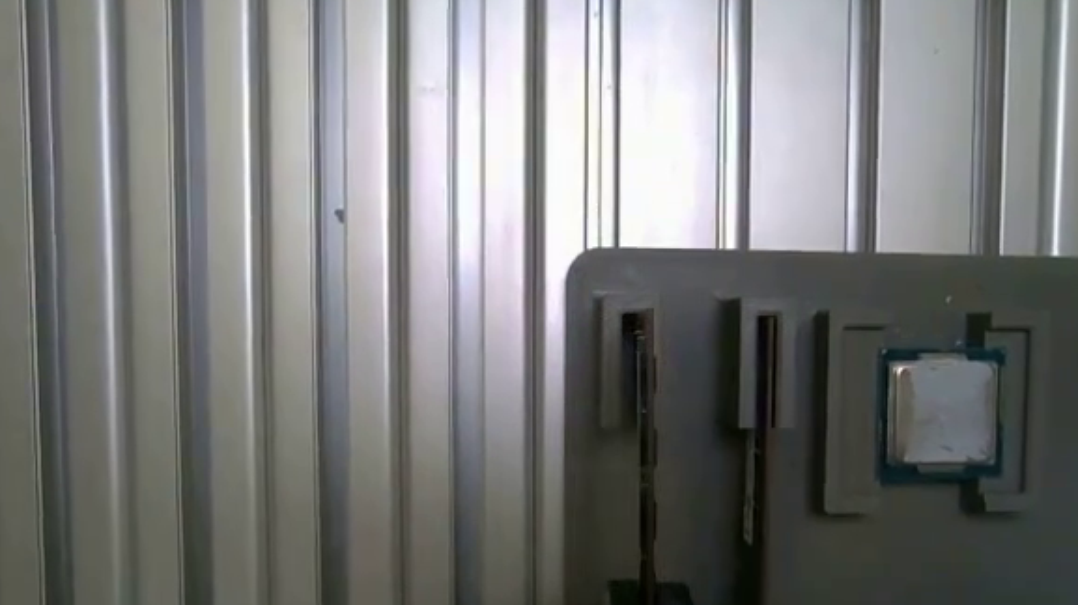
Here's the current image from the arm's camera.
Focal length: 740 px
**Question:** Judging by the image, how wide do you think the square silver processor is?
(A) 0.018 meters
(B) 0.032 meters
(C) 0.010 meters
**Answer:** (B)

